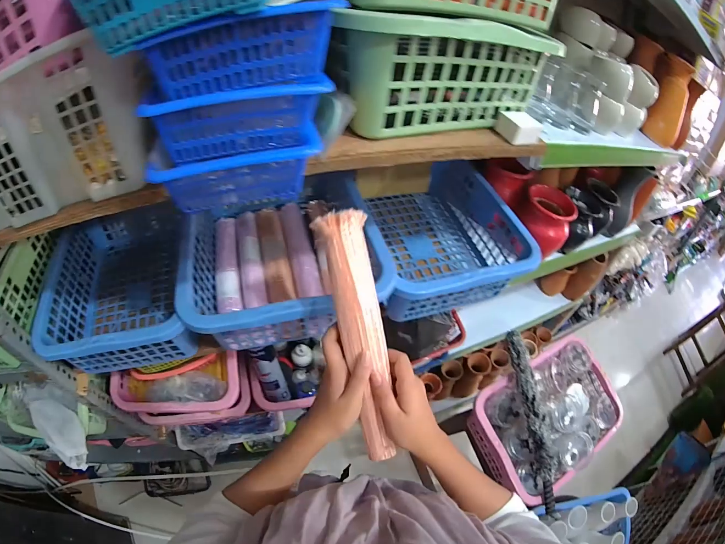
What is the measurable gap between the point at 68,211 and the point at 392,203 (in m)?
0.686

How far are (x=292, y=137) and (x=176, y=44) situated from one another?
10.9 cm

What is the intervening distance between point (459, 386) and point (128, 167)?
1389 mm

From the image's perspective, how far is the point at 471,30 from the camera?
229mm

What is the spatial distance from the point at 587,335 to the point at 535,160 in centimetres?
220.4

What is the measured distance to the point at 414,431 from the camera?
13.70 inches

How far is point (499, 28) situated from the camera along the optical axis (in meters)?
0.238

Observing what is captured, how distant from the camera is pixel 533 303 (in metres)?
1.223

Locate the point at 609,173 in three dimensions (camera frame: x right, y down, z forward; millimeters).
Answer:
(750, -282, 778)

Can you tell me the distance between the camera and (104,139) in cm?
20.9

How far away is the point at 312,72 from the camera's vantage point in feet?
0.606

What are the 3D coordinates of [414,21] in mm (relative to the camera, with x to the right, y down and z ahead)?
(47, -199, 213)

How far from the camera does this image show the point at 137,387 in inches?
25.49

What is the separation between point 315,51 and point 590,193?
83.1 cm

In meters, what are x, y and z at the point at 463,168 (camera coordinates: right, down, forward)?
(0.236, -0.235, 0.724)

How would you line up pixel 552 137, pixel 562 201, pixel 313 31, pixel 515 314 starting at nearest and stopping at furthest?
pixel 313 31 → pixel 552 137 → pixel 562 201 → pixel 515 314

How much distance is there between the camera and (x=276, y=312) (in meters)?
0.419

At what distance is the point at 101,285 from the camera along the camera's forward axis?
1.859 feet

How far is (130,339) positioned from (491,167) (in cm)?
78.7

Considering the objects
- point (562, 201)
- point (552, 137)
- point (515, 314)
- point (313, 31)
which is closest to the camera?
point (313, 31)

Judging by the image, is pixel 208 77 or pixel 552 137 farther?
pixel 552 137

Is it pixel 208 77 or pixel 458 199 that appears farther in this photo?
pixel 458 199
